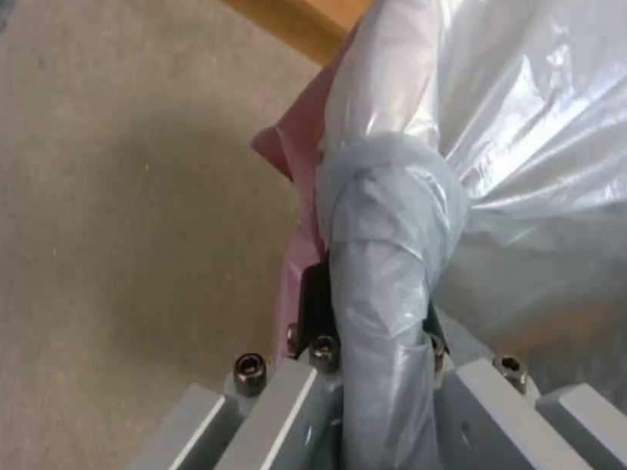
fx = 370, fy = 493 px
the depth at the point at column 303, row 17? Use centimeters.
42.9 cm
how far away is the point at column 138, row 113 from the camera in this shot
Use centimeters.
37.3 cm
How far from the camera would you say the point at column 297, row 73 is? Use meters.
0.459 m
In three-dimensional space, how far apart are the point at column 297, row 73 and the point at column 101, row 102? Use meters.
0.213 m
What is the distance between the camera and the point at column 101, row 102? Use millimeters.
362 mm
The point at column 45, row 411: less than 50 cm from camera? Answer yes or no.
yes
